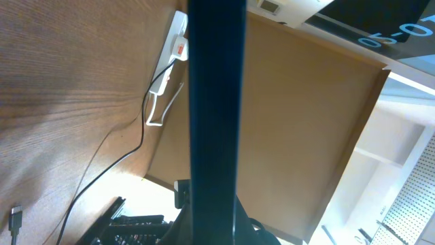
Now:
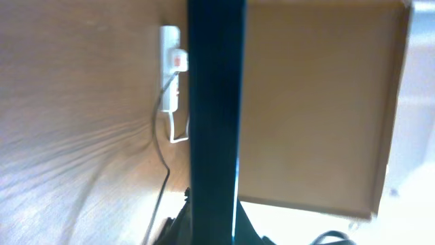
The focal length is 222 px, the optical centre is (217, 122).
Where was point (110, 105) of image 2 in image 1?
[108, 69]
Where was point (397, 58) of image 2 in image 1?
[365, 112]
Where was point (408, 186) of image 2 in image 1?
[338, 225]
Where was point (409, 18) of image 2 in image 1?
[384, 82]
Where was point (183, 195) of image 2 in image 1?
[140, 179]
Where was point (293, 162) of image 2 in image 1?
[252, 176]
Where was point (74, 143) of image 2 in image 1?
[66, 95]
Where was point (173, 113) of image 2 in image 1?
[158, 96]
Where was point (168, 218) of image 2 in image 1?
[119, 198]
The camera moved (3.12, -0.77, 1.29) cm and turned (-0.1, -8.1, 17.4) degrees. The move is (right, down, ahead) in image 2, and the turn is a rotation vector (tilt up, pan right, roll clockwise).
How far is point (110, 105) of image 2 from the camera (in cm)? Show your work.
Same point in image 1: (108, 69)
Lens distortion: small
With the camera's turn undone = (108, 69) rotated by (0.1, 8.1, -17.4) degrees = (134, 100)
Parallax in x = 134 − 110 = 24 px
Pixels from centre = 134 − 217 = -83 px
Depth = (focal length × move right − pixels from centre × move ahead) ÷ parallax = (222 × 3.12 − (-83) × 1.29) ÷ 24 = (692.64 − (-107.07)) ÷ 24 = 799.71 ÷ 24 = 33.3 cm
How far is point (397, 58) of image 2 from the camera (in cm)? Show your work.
Same point in image 1: (365, 112)
Lens distortion: small
With the camera's turn undone = (365, 112) rotated by (0.1, 8.1, -17.4) degrees = (403, 57)
Parallax in x = 403 − 397 = 6 px, too small to triangulate
Depth ≈ 79.6 cm
